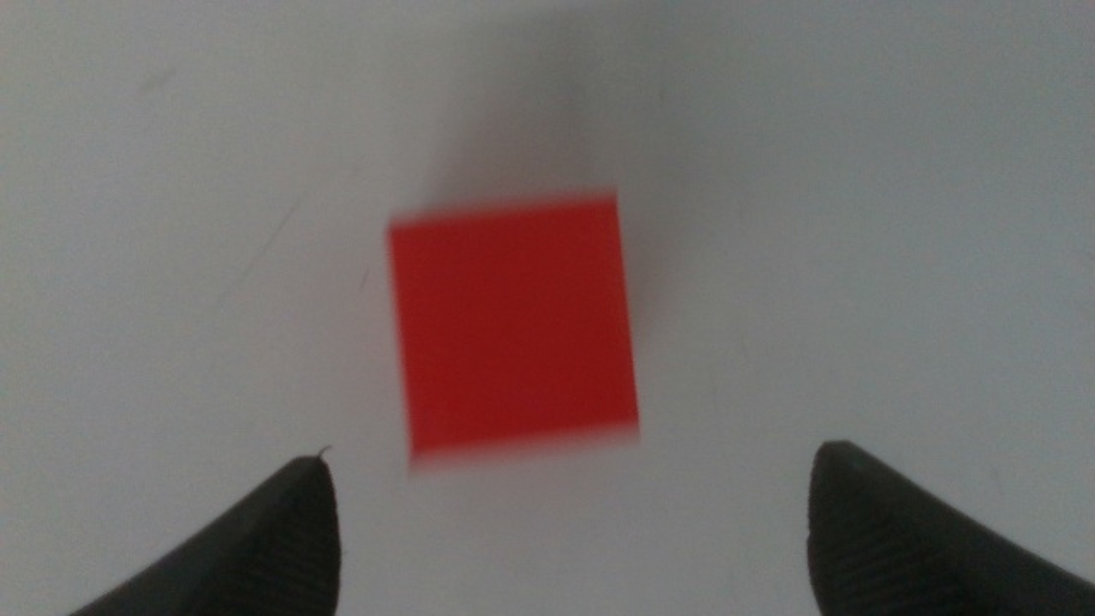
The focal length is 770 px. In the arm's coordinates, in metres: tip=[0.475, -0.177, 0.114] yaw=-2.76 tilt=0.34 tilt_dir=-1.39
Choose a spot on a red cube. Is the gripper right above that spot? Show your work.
Red cube: at (510, 325)
Where the gripper would land: (558, 436)
Offset right in the picture ≈ -0.009 m
Offset up in the picture ≈ 0.024 m
Picture right, in the arm's axes = (cos(yaw), sin(yaw)) = (cos(-2.76), sin(-2.76)) = (-0.928, -0.372)
Picture up, in the arm's axes = (-sin(yaw), cos(yaw)) = (0.372, -0.928)
Move = offset right × picture right + offset up × picture up = -0.009 × (-0.928, -0.372) + 0.024 × (0.372, -0.928) = (0.017, -0.019) m
Goal = tip + move = (0.475, -0.177) + (0.017, -0.019) = (0.492, -0.196) m
Distance to move = √(0.017² + (-0.019)²) = 0.025 m
Lined up (within 0.02 m)? 0.025 ≥ 0.02, so no
